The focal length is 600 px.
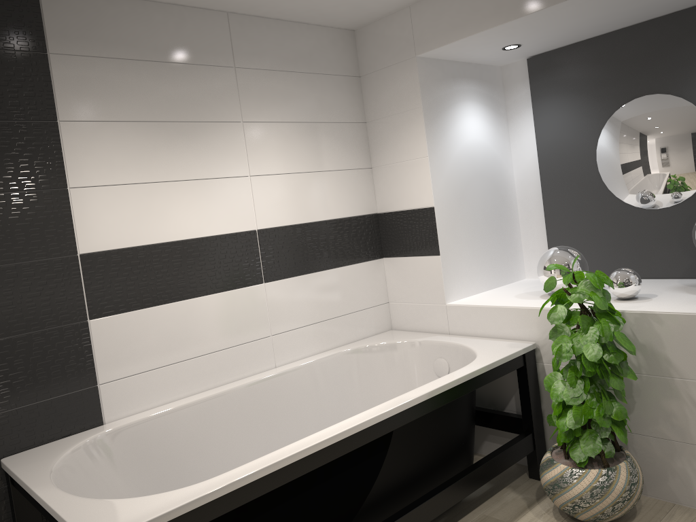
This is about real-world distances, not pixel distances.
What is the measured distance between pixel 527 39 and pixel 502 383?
187cm

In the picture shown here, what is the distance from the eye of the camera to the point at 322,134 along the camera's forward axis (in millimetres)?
3456

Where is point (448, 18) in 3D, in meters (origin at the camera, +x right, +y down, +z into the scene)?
(0.53, -1.17, 3.15)

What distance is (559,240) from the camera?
3741 mm

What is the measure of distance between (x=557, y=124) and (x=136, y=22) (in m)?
2.43

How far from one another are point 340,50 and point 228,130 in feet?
3.18

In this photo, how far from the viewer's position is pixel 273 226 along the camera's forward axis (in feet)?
10.5

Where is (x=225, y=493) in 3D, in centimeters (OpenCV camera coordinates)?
(-37, 76, 180)

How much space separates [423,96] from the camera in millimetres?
3376

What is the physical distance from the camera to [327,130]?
3.48 meters

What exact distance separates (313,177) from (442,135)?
2.56 ft

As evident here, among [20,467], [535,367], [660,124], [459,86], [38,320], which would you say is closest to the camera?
[20,467]

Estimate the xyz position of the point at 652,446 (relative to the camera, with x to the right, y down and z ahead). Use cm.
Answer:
(134, 90, 266)

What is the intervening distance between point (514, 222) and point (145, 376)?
8.03 feet

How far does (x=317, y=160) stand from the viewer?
11.2ft

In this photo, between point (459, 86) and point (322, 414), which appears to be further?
point (459, 86)

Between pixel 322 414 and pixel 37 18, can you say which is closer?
pixel 37 18

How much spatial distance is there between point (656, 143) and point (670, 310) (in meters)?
1.07

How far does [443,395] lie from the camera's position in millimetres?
2530

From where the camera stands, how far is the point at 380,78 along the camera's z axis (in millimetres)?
3558

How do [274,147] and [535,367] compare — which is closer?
[535,367]

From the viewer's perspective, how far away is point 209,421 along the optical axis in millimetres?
2780

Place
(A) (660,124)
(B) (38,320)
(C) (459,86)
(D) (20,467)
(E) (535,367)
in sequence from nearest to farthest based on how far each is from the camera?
(D) (20,467) → (B) (38,320) → (E) (535,367) → (A) (660,124) → (C) (459,86)
